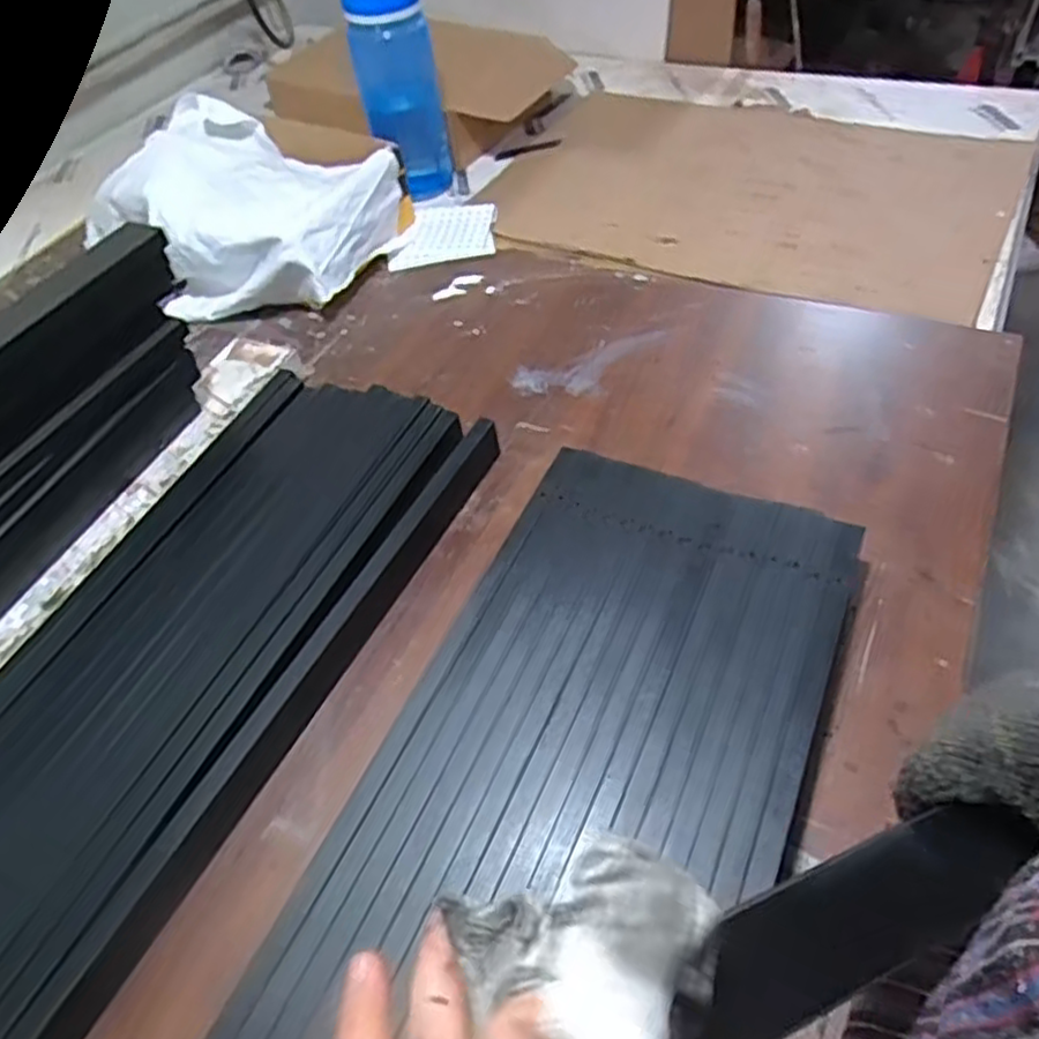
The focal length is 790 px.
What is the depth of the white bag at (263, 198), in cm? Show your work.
Endpoints: (90, 206), (400, 206)
Real span ≈ 37.8 cm
Apparent span = 400 − 90 = 310 px
Distance = focal length × real span / apparent span = 790 × 37.8 / 310 = 96.3 cm
